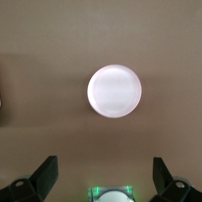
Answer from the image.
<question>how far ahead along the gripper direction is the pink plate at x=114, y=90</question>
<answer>42.1 cm</answer>
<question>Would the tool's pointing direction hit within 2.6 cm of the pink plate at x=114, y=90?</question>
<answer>No</answer>
